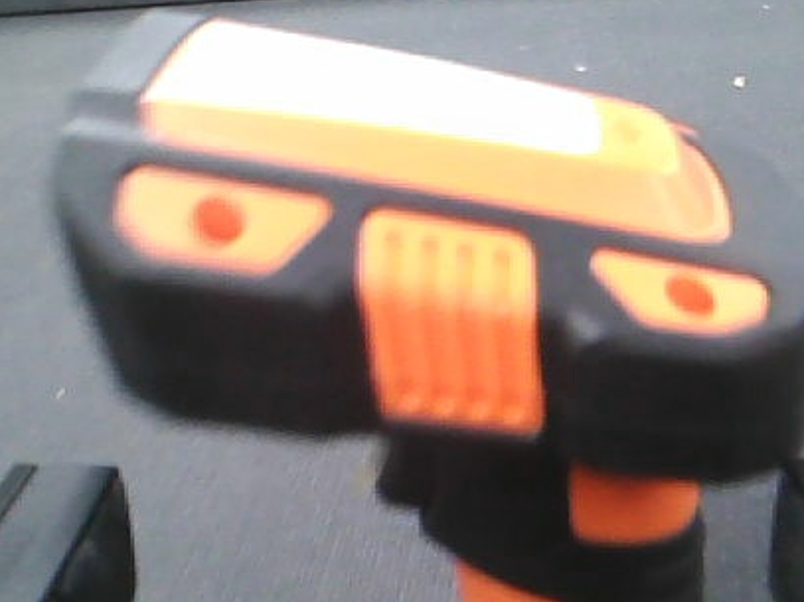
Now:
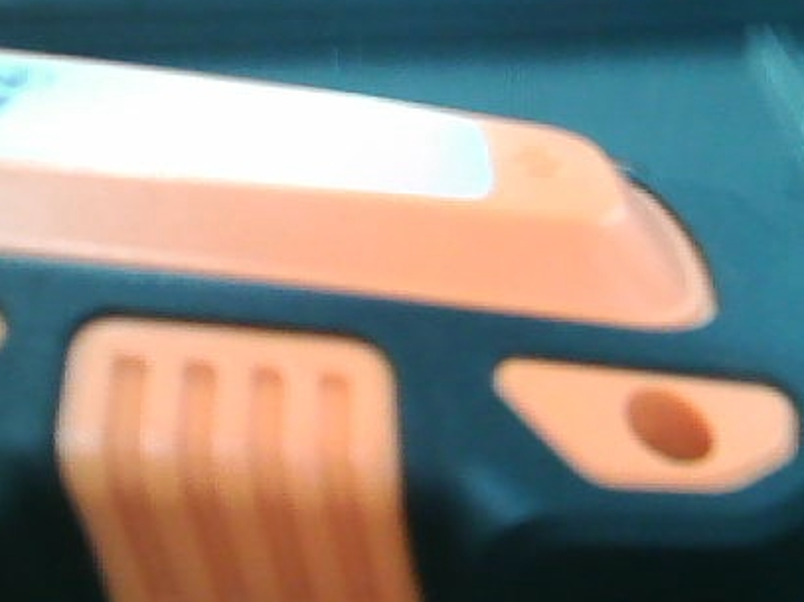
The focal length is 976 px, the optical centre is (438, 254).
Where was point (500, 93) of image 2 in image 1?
[613, 18]
